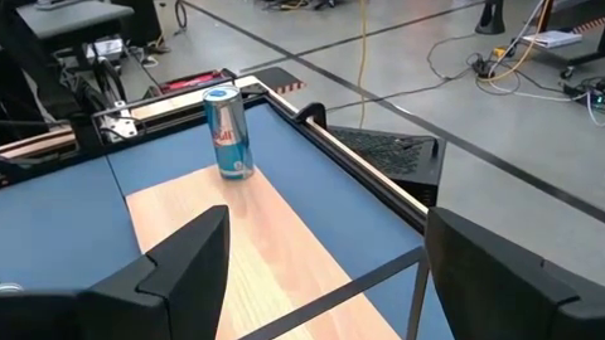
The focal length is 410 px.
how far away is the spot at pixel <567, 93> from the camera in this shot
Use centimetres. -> 262.8 cm.
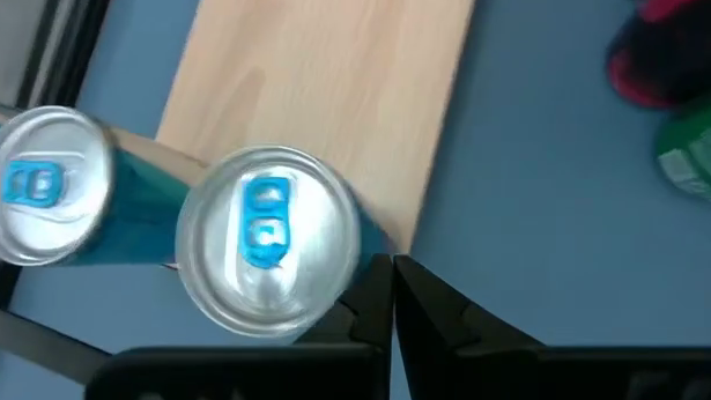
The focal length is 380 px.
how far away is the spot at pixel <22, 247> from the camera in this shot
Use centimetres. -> 11.3 cm.
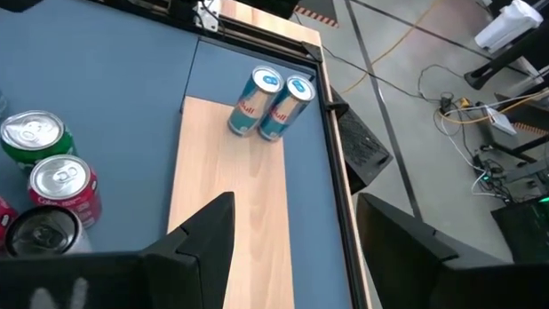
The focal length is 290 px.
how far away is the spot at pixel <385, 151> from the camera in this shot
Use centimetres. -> 118.3 cm.
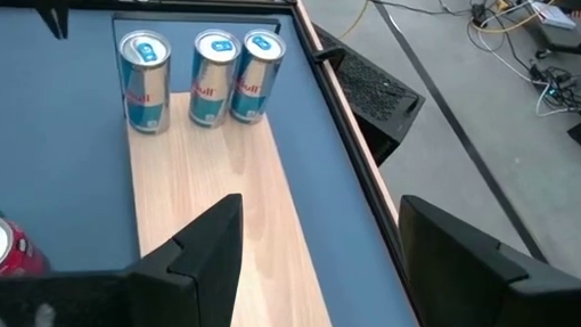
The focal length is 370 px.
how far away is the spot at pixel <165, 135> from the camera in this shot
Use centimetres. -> 50.4 cm.
